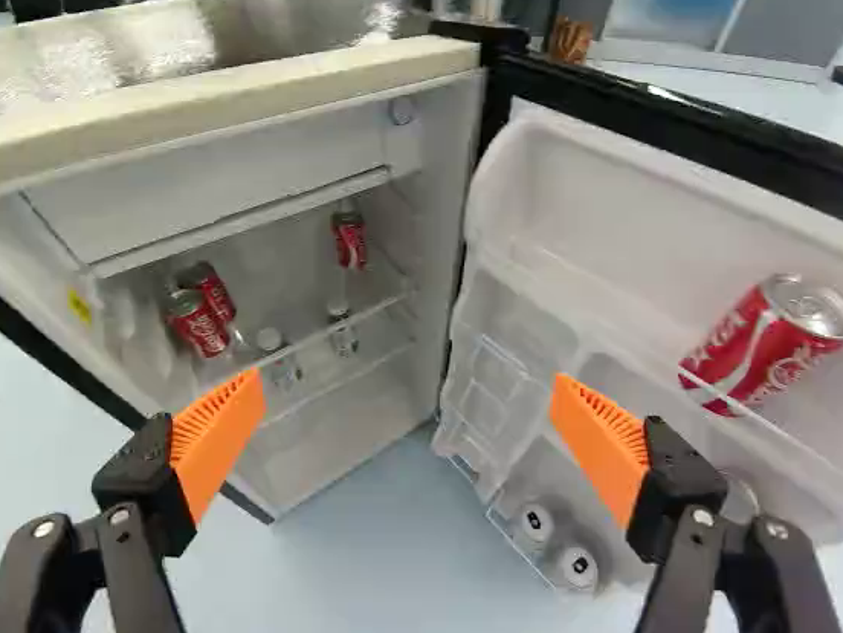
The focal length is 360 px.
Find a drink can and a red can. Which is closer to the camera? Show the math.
Drink can: at (191, 315), depth ≈ 50.5 cm
Red can: at (788, 323), depth ≈ 21.5 cm
Comparison: 21.5 < 50.5
Answer: red can
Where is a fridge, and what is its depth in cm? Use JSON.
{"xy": [568, 219], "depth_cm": 35.4}
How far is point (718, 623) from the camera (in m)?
0.652
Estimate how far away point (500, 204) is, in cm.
35.9
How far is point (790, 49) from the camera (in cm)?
271.0
